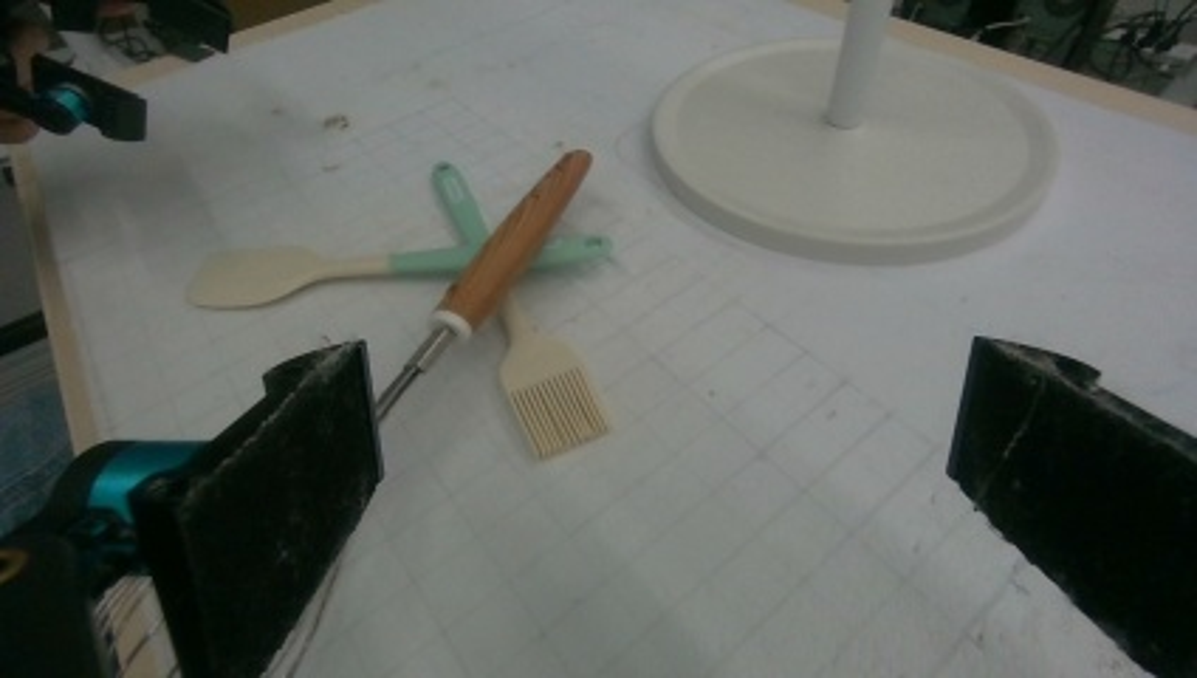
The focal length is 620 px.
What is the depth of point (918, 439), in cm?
21.7
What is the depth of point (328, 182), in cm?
35.3
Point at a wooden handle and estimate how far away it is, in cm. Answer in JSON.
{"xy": [475, 295], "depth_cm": 23.4}
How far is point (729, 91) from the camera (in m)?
0.36
